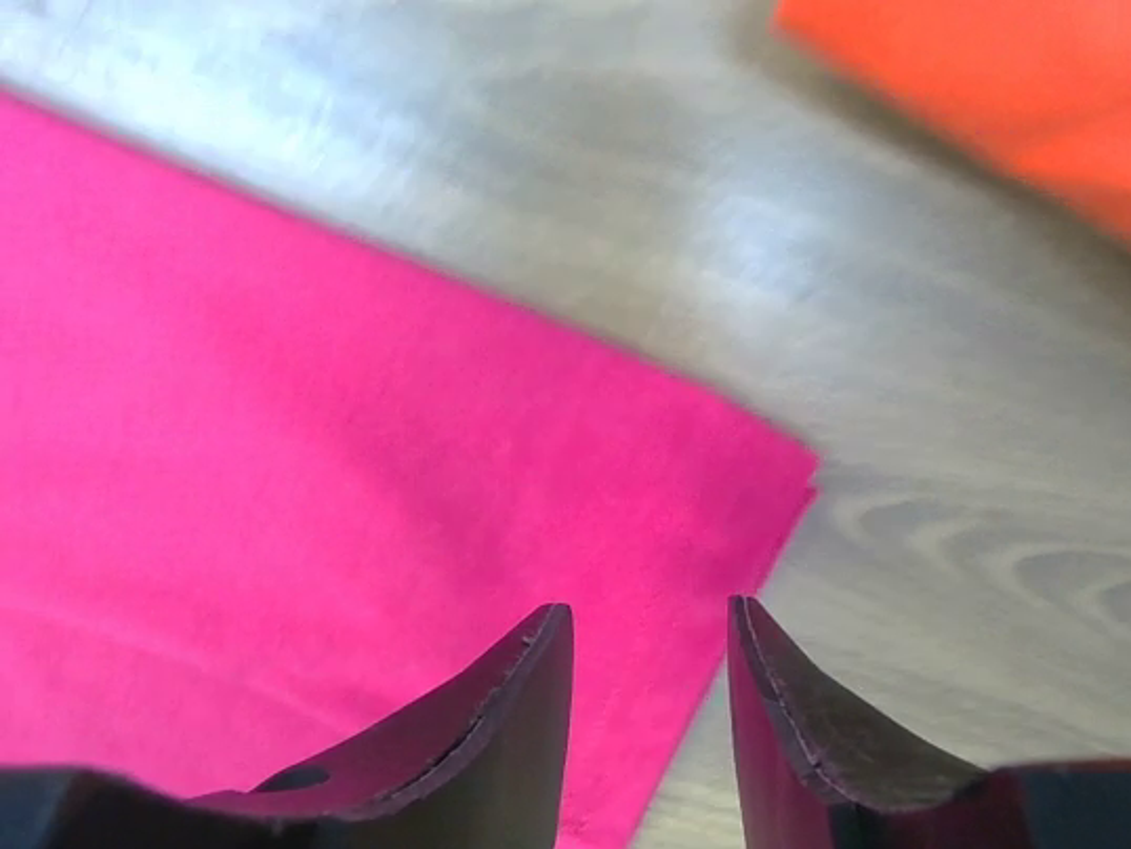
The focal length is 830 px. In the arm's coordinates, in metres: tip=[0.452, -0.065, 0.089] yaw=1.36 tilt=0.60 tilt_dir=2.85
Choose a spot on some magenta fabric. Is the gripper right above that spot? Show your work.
Magenta fabric: pixel (301, 463)
Where the gripper would land: (643, 524)
Gap right in the image ~ -0.080 m
Gap up in the image ~ 0.018 m
Image right, in the arm's axes = (cos(yaw), sin(yaw)) = (cos(1.36), sin(1.36)) = (0.209, 0.978)
Image up, in the arm's axes = (-sin(yaw), cos(yaw)) = (-0.978, 0.209)
Move = gap right * image right + gap up * image up = -0.080 * (0.209, 0.978) + 0.018 * (-0.978, 0.209) = (-0.034, -0.074) m
Goal = tip + move = (0.452, -0.065) + (-0.034, -0.074) = (0.418, -0.139) m
Distance to move = sqrt((-0.034)**2 + (-0.074)**2) = 0.081 m
Lined up (within 0.02 m)? 0.081 >= 0.02, so no
